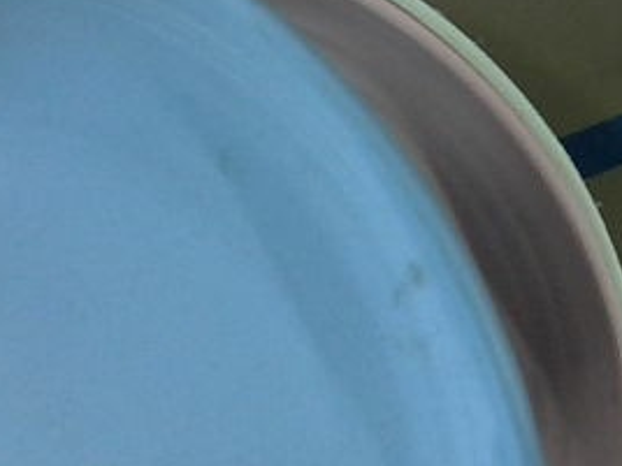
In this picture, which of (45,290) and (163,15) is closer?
(163,15)

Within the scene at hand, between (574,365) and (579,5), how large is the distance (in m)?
0.07

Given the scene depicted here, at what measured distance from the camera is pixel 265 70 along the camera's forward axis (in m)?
0.18

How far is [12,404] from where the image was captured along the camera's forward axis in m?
0.21

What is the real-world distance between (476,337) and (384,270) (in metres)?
0.02

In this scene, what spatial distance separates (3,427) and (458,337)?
8.9cm

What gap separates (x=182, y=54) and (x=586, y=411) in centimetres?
10.4

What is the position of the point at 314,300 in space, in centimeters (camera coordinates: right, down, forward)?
(0.1, 1.1, 18.0)

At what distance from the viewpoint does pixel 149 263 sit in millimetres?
190

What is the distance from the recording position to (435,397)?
0.17m

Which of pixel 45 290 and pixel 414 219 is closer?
pixel 414 219

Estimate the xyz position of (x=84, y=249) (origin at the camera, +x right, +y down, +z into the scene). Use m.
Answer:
(-0.039, 0.003, 0.194)

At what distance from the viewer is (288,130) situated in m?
0.18

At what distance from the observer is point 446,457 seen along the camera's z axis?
0.569 feet

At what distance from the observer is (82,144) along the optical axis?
0.19m

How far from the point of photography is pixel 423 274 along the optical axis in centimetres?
17.5

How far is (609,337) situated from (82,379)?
97 mm

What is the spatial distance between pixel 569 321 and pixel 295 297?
5.8cm

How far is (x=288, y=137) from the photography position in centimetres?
17.7

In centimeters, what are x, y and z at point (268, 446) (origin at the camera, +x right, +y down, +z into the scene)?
(-0.7, 3.6, 18.9)
